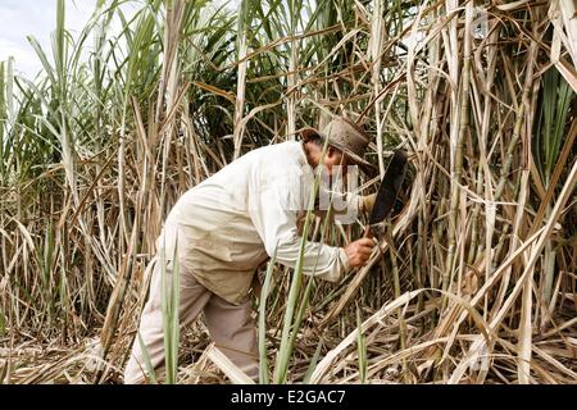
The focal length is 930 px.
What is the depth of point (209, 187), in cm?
396.6
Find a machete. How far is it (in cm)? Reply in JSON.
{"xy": [387, 191], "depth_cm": 356.2}
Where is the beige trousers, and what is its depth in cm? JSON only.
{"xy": [191, 305], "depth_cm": 405.3}
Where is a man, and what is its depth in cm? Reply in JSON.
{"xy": [248, 241], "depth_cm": 391.5}
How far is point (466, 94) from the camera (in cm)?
327.4
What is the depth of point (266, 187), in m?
3.743
